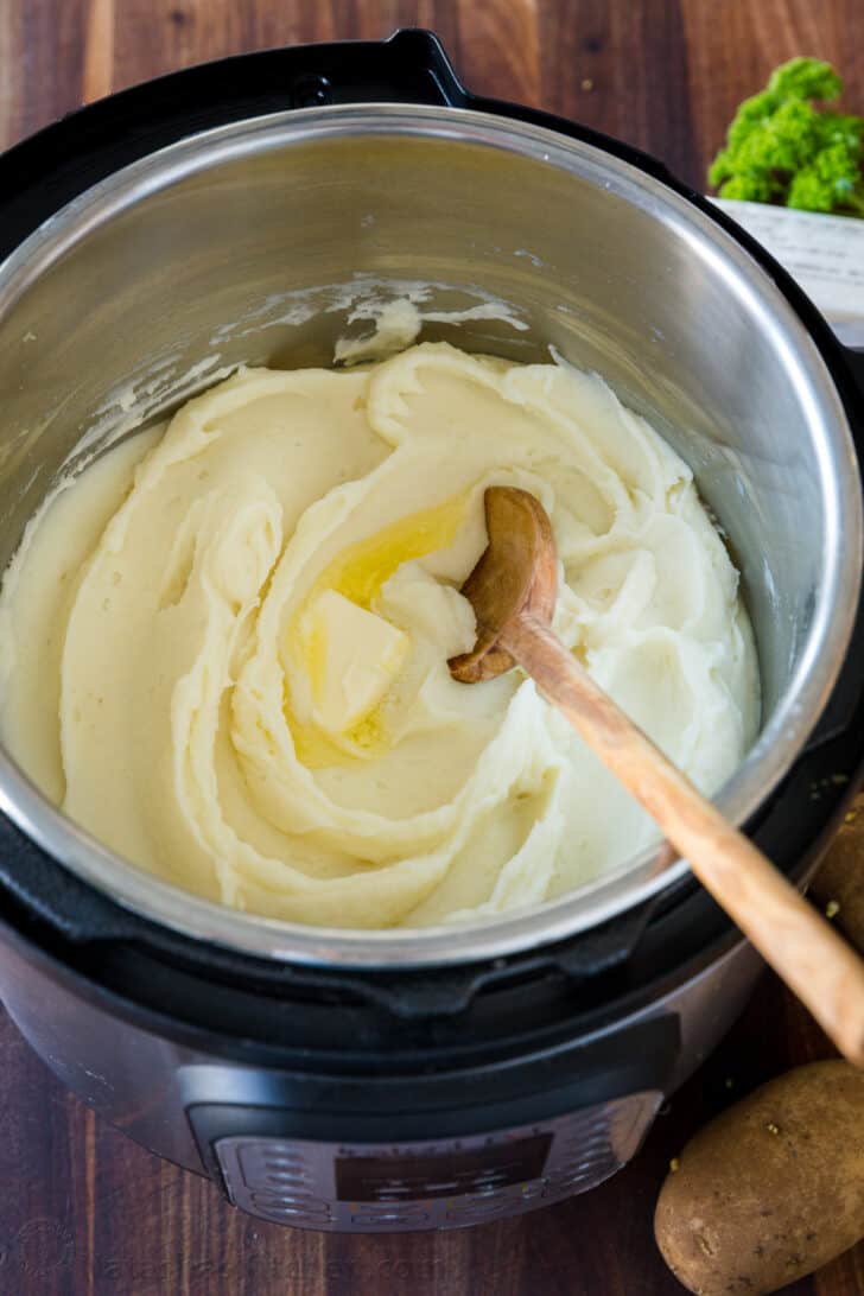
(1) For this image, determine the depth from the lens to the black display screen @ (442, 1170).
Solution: 24.5 in.
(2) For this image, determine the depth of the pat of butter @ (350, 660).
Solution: 28.6 in.
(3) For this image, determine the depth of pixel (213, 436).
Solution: 29.8 in.
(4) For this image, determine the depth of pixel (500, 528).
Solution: 29.7 in.
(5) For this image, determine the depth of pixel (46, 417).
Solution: 28.3 in.
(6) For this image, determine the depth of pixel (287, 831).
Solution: 27.5 in.
